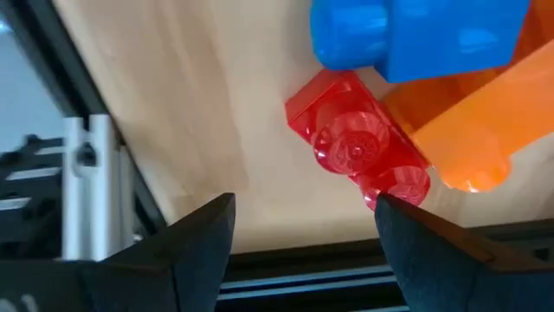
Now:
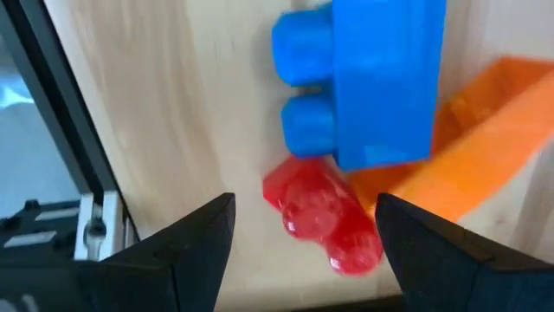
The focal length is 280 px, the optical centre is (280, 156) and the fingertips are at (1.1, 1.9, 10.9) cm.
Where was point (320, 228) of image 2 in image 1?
[356, 159]
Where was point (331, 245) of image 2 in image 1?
[366, 181]
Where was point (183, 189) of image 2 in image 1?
[184, 113]
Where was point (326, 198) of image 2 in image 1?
[367, 122]
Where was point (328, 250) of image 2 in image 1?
[363, 185]
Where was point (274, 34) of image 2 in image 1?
out of view
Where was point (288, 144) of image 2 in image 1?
[318, 53]
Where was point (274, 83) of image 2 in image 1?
out of view
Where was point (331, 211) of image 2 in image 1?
[373, 137]
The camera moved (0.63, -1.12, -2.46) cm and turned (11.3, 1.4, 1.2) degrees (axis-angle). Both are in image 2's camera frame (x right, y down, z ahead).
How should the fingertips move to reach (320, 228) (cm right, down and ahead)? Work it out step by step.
Same point in image 1: (356, 159)
Lens distortion: small
Without the rotation = (356, 159) rotated by (-11.3, -1.4, -1.2) degrees = (351, 213)
Shift in x = 351 - 320 = 31 px
Pixels from centre = 351 - 280 = 71 px
Depth = (focal length * move right - pixels from centre * move ahead) / shift = (280 * 0.63 - 71 * (-2.46)) / 31 = (176.4 - (-174.66)) / 31 = 351.06 / 31 = 11.3 cm
Right of the camera = (x - centre x) * depth / focal length = (320 - 280) * 11.3 / 280 = 1.6 cm
Down from the camera = (y - centre y) * depth / focal length = (228 - 156) * 11.3 / 280 = 2.9 cm
Offset = (right, down, depth) - fingertips = (1.6, 2.9, 11.3) - (1.1, 1.9, 10.9) = (0.5, 1.0, 0.4) cm
Between the fingers? maybe
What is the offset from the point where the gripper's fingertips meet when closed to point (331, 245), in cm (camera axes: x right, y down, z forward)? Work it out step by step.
Same point in image 1: (366, 181)
Lens distortion: small
Without the rotation = (366, 181) rotated by (-11.3, -1.4, -1.2) degrees = (363, 236)
Shift in x = 363 - 331 = 32 px
Pixels from centre = 363 - 280 = 83 px
Depth = (focal length * move right - pixels from centre * move ahead) / shift = (280 * 0.63 - 83 * (-2.46)) / 32 = (176.4 - (-204.18)) / 32 = 380.58 / 32 = 11.9 cm
Right of the camera = (x - centre x) * depth / focal length = (331 - 280) * 11.9 / 280 = 2.2 cm
Down from the camera = (y - centre y) * depth / focal length = (245 - 156) * 11.9 / 280 = 3.8 cm
Offset = (right, down, depth) - fingertips = (2.2, 3.8, 11.9) - (1.1, 1.9, 10.9) = (1.1, 1.9, 1.0) cm
Between the fingers? no
